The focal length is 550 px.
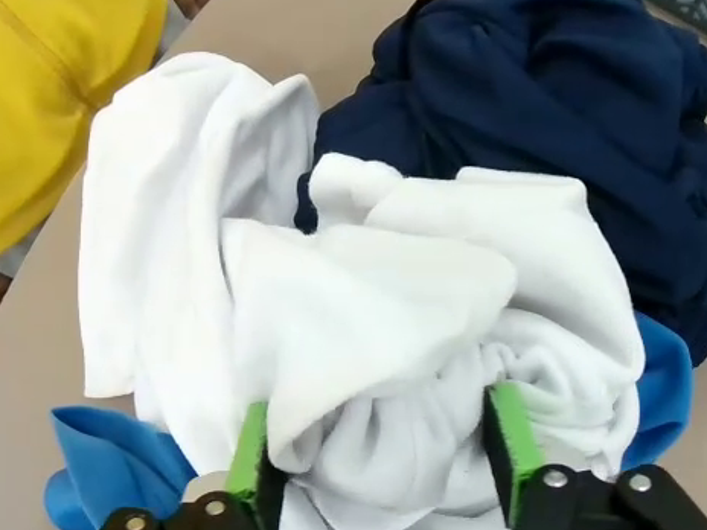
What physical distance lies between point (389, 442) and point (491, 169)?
11.3 centimetres

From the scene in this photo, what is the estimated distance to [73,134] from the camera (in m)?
0.413

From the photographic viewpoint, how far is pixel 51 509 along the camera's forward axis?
8.55 inches

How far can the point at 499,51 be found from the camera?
19.2 centimetres

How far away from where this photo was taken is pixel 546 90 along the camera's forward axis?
0.189 meters

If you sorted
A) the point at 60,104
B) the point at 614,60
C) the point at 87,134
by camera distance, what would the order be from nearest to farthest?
the point at 614,60 < the point at 60,104 < the point at 87,134

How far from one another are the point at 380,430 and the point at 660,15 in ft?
1.269

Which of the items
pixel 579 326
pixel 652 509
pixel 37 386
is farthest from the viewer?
pixel 37 386

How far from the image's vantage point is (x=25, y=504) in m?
0.291

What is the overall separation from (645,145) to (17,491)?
39.6 centimetres

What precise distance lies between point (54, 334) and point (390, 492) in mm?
278

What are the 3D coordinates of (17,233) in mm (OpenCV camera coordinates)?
(-301, -27, 431)

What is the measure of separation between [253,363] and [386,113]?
0.484 feet

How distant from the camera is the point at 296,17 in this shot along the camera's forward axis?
36.1 cm

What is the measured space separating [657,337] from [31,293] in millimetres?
359

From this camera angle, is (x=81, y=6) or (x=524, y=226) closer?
(x=524, y=226)

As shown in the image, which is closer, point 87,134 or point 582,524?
point 582,524

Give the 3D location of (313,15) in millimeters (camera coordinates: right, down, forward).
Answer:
(-30, -174, 360)

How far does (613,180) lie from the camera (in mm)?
178

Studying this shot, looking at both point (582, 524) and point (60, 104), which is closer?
point (582, 524)

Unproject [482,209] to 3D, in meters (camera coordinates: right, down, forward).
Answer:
(0.038, -0.017, 0.161)

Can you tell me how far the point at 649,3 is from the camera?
1.143ft

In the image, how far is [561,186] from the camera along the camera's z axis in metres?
0.168
